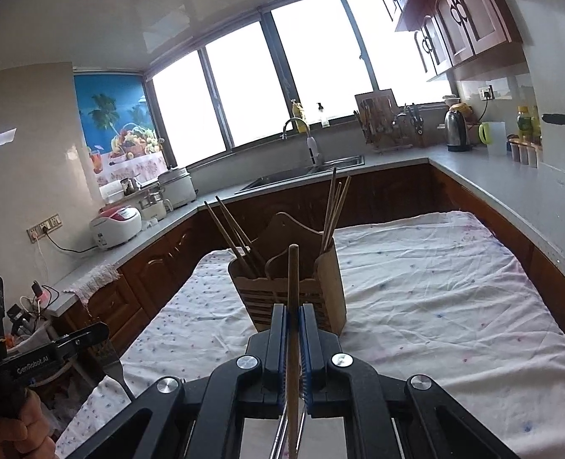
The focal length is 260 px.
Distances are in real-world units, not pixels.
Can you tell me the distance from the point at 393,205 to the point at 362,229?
775 mm

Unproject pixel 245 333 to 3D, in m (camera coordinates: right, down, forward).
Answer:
(-0.064, 0.178, 0.418)

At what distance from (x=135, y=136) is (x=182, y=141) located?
482mm

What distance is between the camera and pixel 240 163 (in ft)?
6.828

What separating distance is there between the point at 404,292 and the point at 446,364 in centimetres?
16.5

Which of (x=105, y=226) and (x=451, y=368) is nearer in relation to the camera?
(x=451, y=368)

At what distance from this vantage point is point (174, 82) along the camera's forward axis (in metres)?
2.057

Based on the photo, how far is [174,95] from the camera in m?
2.110

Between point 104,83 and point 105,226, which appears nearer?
point 105,226

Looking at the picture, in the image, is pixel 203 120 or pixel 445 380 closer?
pixel 445 380

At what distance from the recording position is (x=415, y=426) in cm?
4.5

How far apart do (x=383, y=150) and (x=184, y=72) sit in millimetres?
1917

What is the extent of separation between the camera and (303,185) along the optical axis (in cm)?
138.7

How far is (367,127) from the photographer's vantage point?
1.488m

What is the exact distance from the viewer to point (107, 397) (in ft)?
1.037

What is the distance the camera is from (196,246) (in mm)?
1573

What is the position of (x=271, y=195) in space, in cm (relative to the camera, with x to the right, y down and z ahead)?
(-6.2, -19.3, 145.8)

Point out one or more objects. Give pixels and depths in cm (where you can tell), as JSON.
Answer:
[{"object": "wooden chopstick", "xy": [293, 292]}, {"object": "fork", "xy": [105, 349], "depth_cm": 18.6}, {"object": "table", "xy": [432, 292], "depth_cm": 36.4}]
